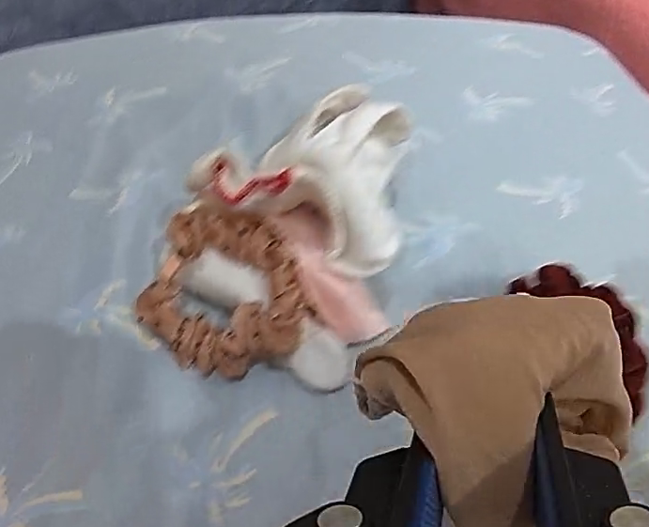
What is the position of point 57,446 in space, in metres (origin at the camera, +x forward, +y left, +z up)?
(0.223, 0.120, -0.075)

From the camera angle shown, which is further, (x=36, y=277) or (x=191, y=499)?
(x=36, y=277)

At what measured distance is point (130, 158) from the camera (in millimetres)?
335

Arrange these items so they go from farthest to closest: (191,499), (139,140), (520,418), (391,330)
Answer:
(139,140)
(391,330)
(191,499)
(520,418)

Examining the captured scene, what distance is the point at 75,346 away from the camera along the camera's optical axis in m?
0.254

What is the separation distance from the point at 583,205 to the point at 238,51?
0.885 feet

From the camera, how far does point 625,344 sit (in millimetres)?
225

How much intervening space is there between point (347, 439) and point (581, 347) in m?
0.134

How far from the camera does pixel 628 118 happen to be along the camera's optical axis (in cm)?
38.2

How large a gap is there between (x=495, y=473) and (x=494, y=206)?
0.238 m

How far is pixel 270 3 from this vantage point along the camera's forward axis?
638mm

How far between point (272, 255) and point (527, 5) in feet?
1.593

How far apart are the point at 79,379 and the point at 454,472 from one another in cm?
20.1

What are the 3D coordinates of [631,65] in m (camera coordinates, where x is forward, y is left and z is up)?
(0.478, -0.287, 0.197)

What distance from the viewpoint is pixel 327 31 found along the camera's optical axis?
43.1 centimetres

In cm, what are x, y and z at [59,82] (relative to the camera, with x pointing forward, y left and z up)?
(39.2, 20.9, 13.1)

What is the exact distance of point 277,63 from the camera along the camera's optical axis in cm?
39.8

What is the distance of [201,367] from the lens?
0.786 feet

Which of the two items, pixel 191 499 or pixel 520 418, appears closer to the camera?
pixel 520 418

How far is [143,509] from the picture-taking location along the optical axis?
20.8 centimetres

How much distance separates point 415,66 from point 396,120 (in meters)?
0.165

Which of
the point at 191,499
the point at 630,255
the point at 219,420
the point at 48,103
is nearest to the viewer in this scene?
the point at 191,499
